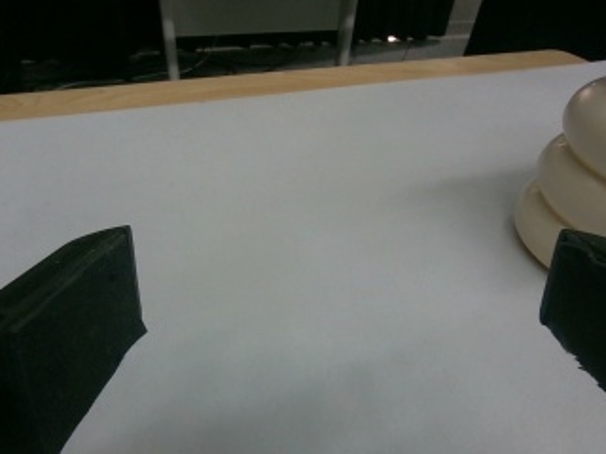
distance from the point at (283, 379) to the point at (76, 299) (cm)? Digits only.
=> 13.4
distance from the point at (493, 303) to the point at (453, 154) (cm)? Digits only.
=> 15.6
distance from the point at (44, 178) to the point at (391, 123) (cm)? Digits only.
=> 27.8
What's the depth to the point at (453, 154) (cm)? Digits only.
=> 34.1
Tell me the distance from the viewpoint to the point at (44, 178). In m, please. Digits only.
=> 0.272
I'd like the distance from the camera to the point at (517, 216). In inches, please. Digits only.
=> 10.3
